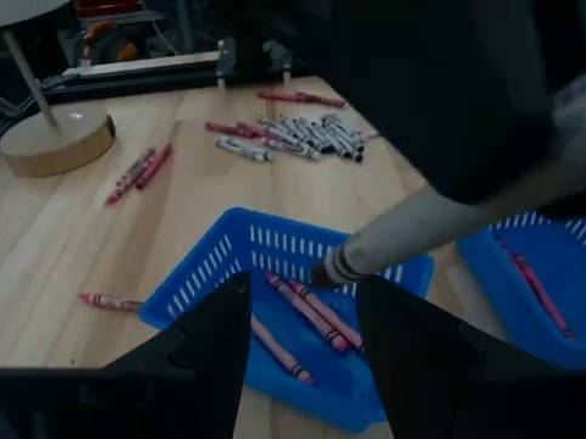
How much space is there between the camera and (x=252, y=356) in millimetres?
265

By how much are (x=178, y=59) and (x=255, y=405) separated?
2.216ft

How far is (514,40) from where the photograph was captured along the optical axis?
0.135 ft

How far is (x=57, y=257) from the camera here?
361 mm

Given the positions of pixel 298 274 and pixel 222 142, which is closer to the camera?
pixel 298 274

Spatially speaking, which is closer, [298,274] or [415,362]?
[415,362]

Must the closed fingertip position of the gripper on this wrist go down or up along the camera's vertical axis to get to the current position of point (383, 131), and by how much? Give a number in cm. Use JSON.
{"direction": "up", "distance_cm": 3.1}

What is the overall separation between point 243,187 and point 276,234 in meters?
0.144

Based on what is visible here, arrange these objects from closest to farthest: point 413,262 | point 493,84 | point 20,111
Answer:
point 493,84 → point 413,262 → point 20,111

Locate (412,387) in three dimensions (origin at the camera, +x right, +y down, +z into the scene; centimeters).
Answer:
(2.3, 3.2, 7.6)

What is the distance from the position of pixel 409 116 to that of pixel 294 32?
3.0 centimetres

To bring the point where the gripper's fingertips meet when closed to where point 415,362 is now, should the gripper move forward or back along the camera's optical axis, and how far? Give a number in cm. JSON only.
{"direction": "back", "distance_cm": 3.5}

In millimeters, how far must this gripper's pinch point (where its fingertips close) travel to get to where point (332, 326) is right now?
174

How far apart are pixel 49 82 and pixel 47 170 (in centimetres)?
30.7

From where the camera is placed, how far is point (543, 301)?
27.8 cm

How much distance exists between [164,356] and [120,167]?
46.9cm

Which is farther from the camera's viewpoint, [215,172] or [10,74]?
[10,74]

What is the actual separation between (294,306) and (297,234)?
53mm

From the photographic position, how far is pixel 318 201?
39.5cm

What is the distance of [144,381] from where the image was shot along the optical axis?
35 millimetres

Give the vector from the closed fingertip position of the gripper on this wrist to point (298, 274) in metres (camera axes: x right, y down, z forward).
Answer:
(-0.001, 0.023, 0.195)

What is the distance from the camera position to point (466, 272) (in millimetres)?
314

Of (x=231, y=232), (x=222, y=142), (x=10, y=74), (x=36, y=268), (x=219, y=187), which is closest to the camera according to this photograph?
(x=231, y=232)

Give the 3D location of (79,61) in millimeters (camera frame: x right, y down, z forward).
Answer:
(-1137, -844, 2051)

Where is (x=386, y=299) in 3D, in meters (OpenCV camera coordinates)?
(0.020, 0.018, 0.088)

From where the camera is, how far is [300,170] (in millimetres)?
442

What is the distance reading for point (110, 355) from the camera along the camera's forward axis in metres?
0.278
